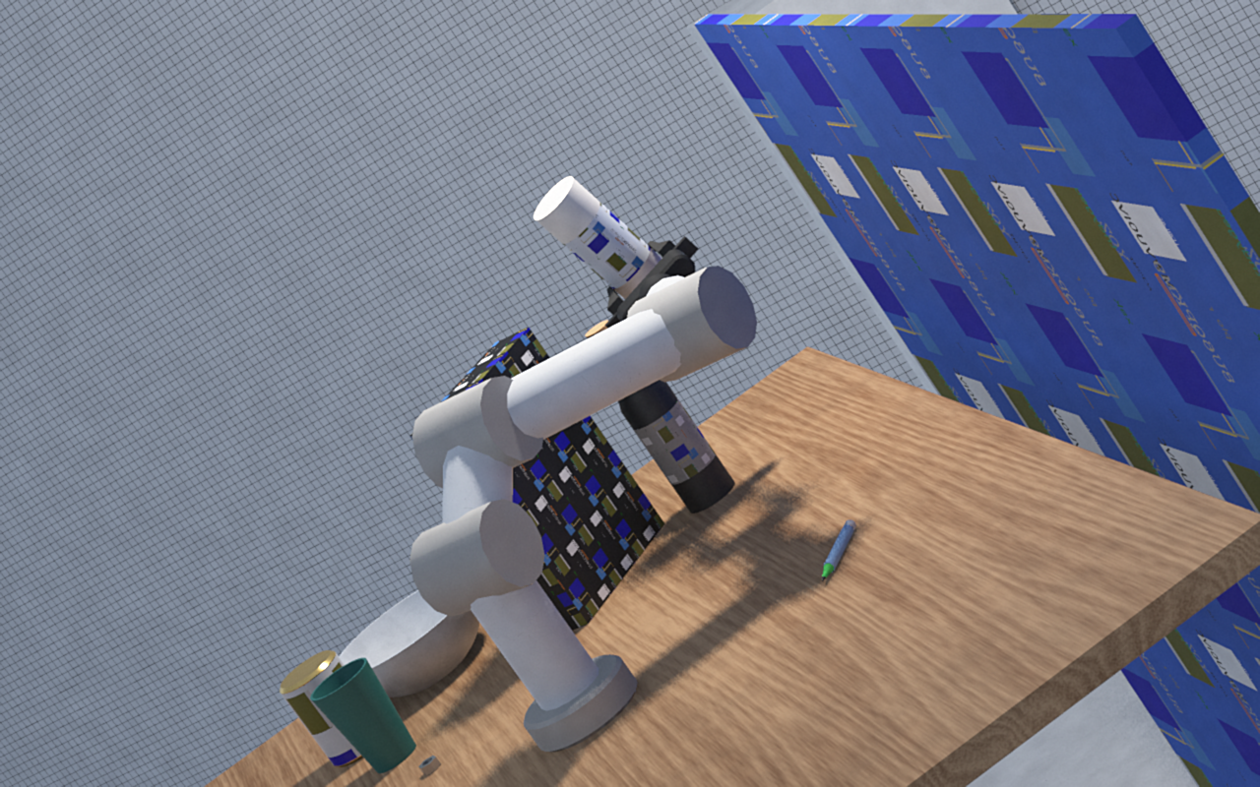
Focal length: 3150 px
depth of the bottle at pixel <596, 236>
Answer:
334 cm
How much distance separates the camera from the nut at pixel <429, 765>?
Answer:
322 cm
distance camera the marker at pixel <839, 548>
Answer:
305 cm
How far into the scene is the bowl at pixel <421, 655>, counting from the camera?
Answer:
344 cm
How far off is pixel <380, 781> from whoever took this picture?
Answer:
331 cm
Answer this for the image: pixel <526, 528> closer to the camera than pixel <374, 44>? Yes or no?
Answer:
yes
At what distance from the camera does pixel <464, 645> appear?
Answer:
348 cm
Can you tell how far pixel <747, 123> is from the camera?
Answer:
565 cm
